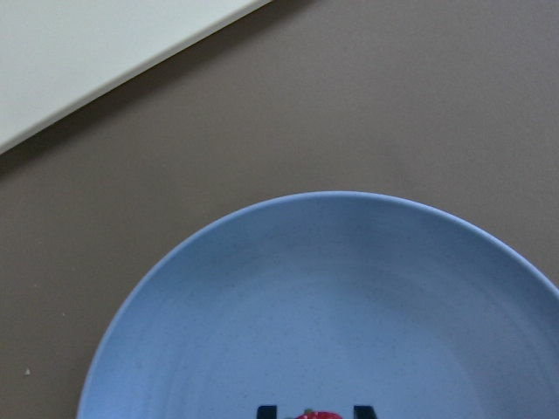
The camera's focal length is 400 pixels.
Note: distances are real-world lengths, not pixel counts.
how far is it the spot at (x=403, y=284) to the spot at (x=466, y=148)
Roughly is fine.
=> 8 cm
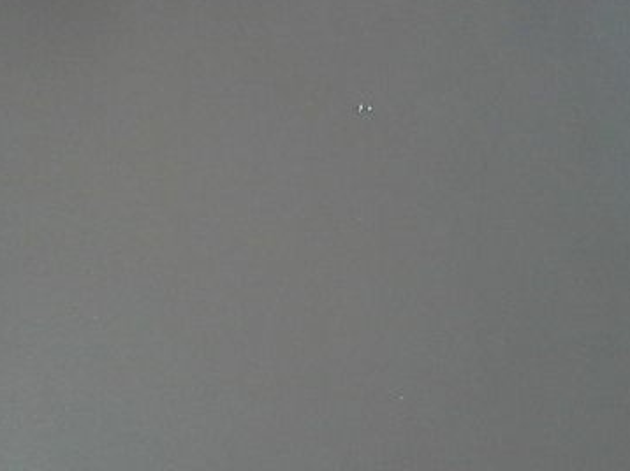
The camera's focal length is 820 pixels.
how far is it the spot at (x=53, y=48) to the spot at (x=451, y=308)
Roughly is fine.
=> 21 cm
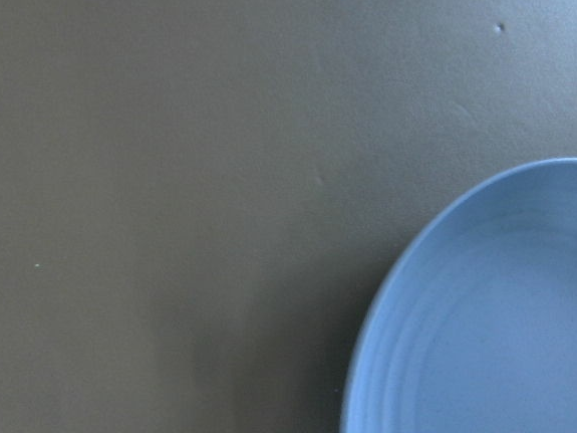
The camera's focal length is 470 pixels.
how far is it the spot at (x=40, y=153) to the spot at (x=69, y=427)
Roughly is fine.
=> 10 cm
